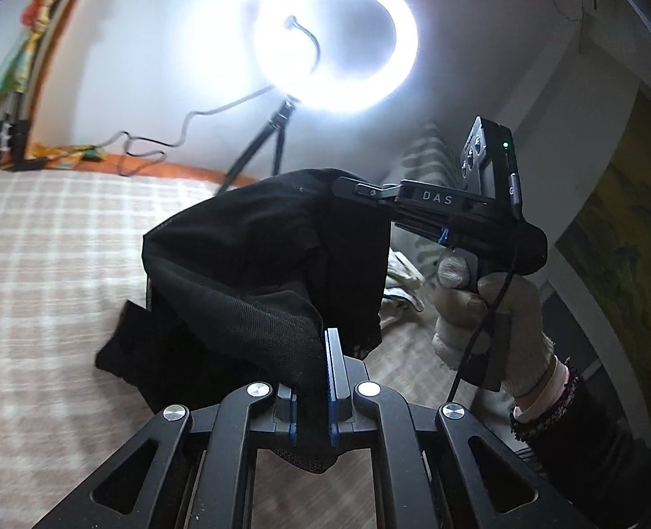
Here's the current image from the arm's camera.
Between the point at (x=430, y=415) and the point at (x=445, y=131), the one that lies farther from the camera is the point at (x=445, y=131).
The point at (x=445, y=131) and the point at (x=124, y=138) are 0.961 m apart.
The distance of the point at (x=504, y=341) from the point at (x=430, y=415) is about 0.099 m.
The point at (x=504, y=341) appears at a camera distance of 0.135 m.
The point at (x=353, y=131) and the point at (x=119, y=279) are 0.624 m apart.
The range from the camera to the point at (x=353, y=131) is 0.647 m.
